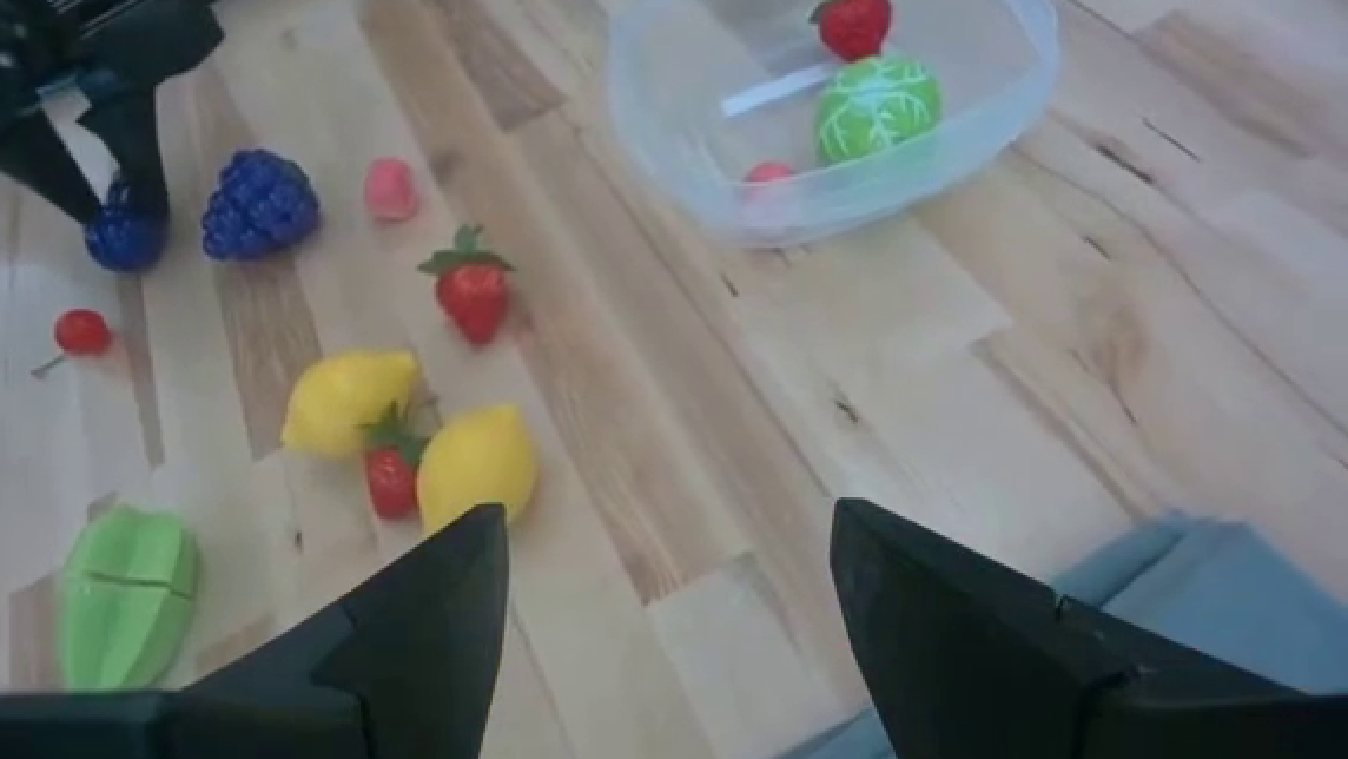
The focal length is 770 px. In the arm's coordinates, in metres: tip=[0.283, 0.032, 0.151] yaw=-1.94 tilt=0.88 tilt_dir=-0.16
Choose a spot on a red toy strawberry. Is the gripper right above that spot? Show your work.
Red toy strawberry: at (856, 15)
Where the gripper would land: (757, 692)
Error right in the image ≈ 0.072 m
Error up in the image ≈ 0.280 m
Image right, in the arm's axes = (cos(yaw), sin(yaw)) = (cos(-1.94), sin(-1.94)) = (-0.361, -0.933)
Image up, in the arm's axes = (-sin(yaw), cos(yaw)) = (0.933, -0.361)
Move = error right × image right + error up × image up = 0.072 × (-0.361, -0.933) + 0.280 × (0.933, -0.361) = (0.235, -0.168) m
Target = tip + move = (0.283, 0.032) + (0.235, -0.168) = (0.518, -0.136) m
Length of the move = √(0.235² + (-0.168)²) = 0.289 m
Lined up (within 0.02 m)? 0.289 ≥ 0.02, so no
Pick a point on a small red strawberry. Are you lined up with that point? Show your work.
Small red strawberry: at (394, 449)
Where the gripper would land: (757, 692)
Error right in the image ≈ -0.132 m
Error up in the image ≈ 0.091 m
Image right, in the arm's axes = (cos(yaw), sin(yaw)) = (cos(-1.94), sin(-1.94)) = (-0.361, -0.933)
Image up, in the arm's axes = (-sin(yaw), cos(yaw)) = (0.933, -0.361)
Move = error right × image right + error up × image up = -0.132 × (-0.361, -0.933) + 0.091 × (0.933, -0.361) = (0.133, 0.090) m
Target = tip + move = (0.283, 0.032) + (0.133, 0.090) = (0.416, 0.122) m
Length of the move = √(0.133² + 0.090²) = 0.161 m
Lined up (within 0.02 m)? 0.161 ≥ 0.02, so no
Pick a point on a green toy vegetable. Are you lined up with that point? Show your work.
Green toy vegetable: at (128, 585)
Where the gripper would land: (757, 692)
Error right in the image ≈ -0.238 m
Error up in the image ≈ 0.041 m
Image right, in the arm's axes = (cos(yaw), sin(yaw)) = (cos(-1.94), sin(-1.94)) = (-0.361, -0.933)
Image up, in the arm's axes = (-sin(yaw), cos(yaw)) = (0.933, -0.361)
Move = error right × image right + error up × image up = -0.238 × (-0.361, -0.933) + 0.041 × (0.933, -0.361) = (0.124, 0.207) m
Target = tip + move = (0.283, 0.032) + (0.124, 0.207) = (0.407, 0.239) m
Length of the move = √(0.124² + 0.207²) = 0.241 m
Lined up (within 0.02 m)? 0.241 ≥ 0.02, so no
